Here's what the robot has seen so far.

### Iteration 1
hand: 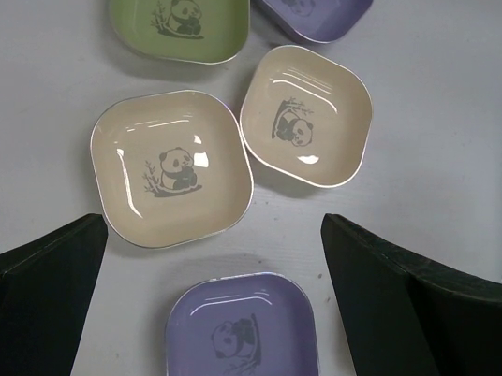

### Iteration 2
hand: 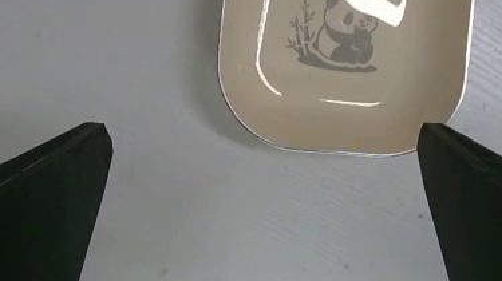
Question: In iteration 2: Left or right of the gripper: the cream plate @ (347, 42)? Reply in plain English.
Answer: Should be right.

